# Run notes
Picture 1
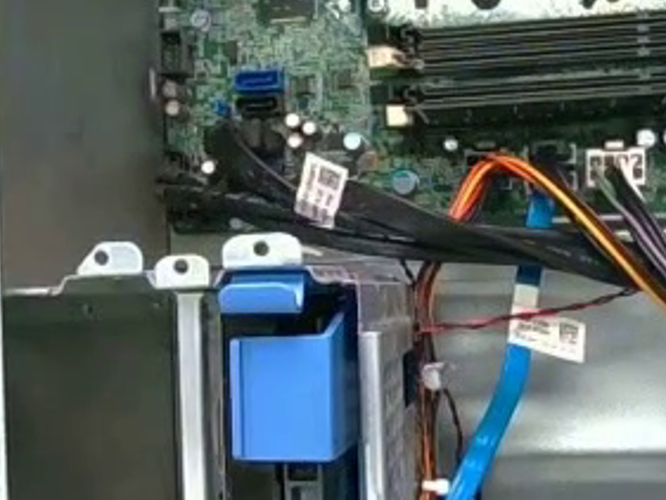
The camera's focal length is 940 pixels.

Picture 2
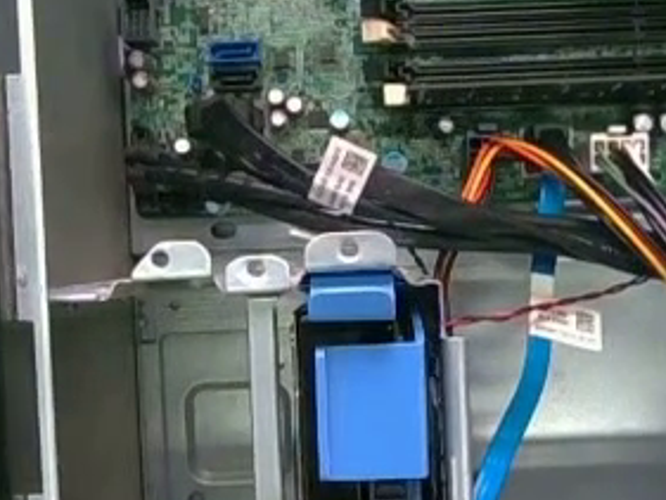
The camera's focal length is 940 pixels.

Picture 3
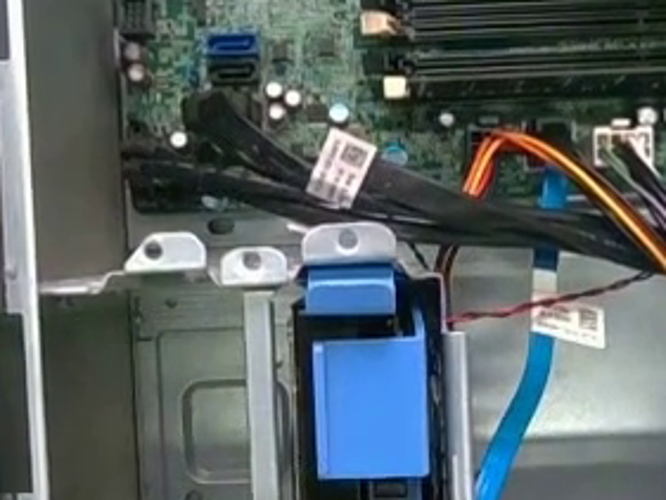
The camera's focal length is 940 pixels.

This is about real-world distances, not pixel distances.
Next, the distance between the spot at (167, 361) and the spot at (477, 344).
~4.3 in
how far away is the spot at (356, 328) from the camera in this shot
~7.0 in
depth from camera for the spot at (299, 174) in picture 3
~9.9 in
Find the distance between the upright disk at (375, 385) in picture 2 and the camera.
~7.1 in
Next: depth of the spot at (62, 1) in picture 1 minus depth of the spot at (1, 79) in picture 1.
~1.5 in
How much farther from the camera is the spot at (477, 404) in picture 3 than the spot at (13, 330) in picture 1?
3.4 in
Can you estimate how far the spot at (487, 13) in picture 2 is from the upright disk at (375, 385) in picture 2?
~6.8 in
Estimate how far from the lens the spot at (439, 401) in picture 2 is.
~7.5 in
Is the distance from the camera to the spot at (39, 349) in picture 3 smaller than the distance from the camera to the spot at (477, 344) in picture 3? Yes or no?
Yes
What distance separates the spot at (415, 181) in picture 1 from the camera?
~13.0 in
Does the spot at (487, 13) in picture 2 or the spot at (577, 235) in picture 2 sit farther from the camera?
The spot at (487, 13) in picture 2
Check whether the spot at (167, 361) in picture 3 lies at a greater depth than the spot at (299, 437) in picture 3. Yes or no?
Yes
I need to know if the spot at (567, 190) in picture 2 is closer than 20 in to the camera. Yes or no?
Yes
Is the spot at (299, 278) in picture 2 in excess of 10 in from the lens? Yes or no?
No
